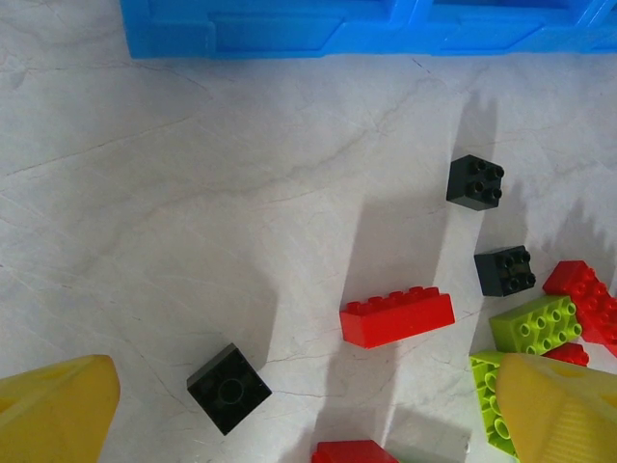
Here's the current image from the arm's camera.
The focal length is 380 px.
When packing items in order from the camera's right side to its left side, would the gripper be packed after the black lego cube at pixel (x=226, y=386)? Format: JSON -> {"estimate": "no"}
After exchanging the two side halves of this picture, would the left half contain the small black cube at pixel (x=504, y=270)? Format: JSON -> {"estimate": "yes"}
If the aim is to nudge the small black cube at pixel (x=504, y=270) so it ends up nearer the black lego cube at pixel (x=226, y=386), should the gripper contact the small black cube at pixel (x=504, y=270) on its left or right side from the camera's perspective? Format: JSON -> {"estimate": "right"}
